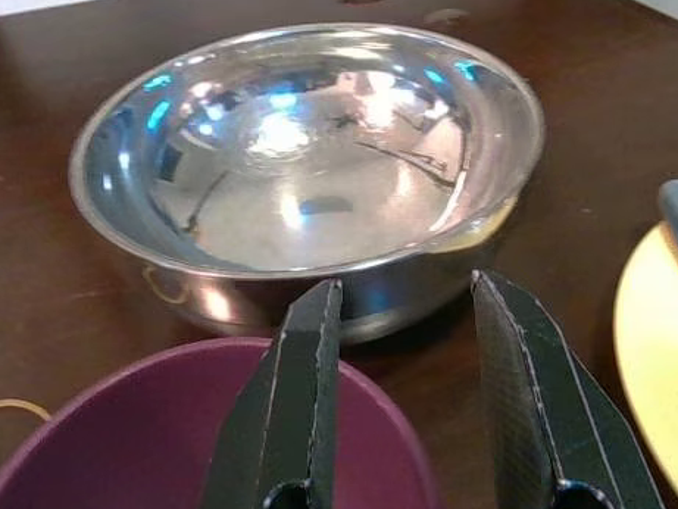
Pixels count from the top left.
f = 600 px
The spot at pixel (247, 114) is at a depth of 0.295 m.
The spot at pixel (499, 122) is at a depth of 0.250 m.
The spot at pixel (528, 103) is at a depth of 0.237 m.
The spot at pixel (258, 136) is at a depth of 0.296 m.
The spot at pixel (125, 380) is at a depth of 0.172 m.
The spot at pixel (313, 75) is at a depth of 0.293 m.
